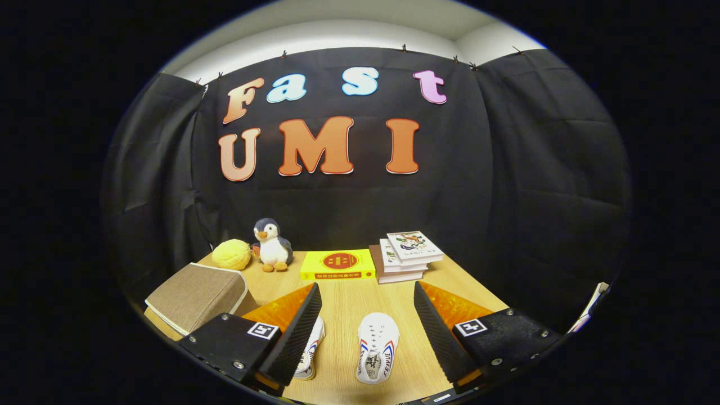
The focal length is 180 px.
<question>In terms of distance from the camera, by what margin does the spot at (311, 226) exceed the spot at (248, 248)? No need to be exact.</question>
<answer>24 cm, approximately.</answer>
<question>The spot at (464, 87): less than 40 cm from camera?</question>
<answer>no</answer>
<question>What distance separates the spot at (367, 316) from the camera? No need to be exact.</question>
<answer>The spot at (367, 316) sits about 36 cm away.</answer>
